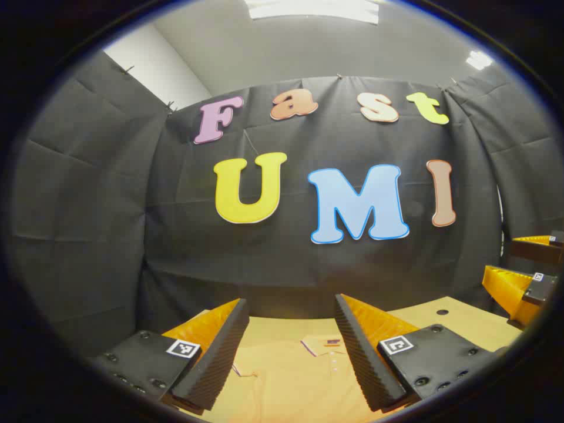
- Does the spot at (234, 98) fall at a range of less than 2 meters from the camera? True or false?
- true
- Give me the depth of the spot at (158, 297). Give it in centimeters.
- The camera is 77.2 centimeters from the spot at (158, 297).
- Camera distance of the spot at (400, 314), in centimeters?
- I'd say 53.2 centimeters.
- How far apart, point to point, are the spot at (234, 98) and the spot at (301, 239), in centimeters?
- It comes to 112.0 centimeters.
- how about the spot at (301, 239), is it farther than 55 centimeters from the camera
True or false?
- true
